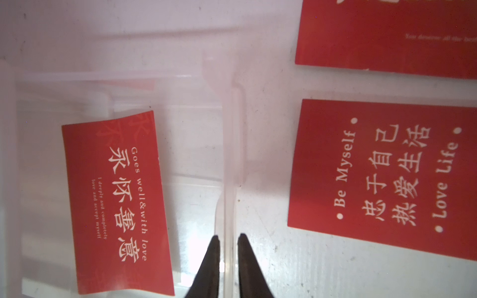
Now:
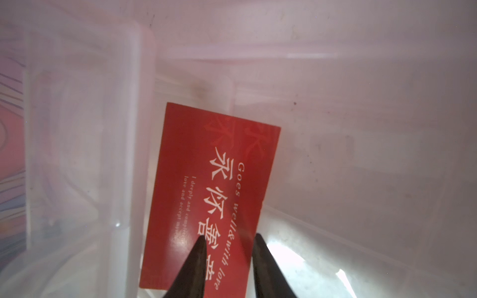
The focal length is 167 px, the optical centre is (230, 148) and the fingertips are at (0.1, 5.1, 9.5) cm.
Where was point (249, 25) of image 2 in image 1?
[113, 55]
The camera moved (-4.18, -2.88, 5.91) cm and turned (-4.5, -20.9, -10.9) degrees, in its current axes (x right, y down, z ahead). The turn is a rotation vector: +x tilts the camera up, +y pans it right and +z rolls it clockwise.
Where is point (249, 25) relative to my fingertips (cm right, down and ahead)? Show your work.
Match in image 1: (113, 55)
Lens distortion: small
Corrected for the turn = (113, 55) rotated by (4.5, 20.9, 10.9) degrees = (202, 39)
Parallax in x = 202 - 249 = -47 px
Pixels from centre = 202 - 230 = -28 px
Depth = (focal length * move right - pixels from centre * move ahead) / parallax = (167 * (-4.18) - (-28) * 5.91) / (-47) = (-698.06 - (-165.48)) / (-47) = -532.58 / (-47) = 11.3 cm
Right of the camera: about 1.3 cm
Down from the camera: about -7.8 cm
Offset = (right, down, depth) - fingertips = (1.3, -7.8, 11.3) - (0.1, 5.1, 9.5) = (1.2, -12.9, 1.8) cm
Between the fingers? no
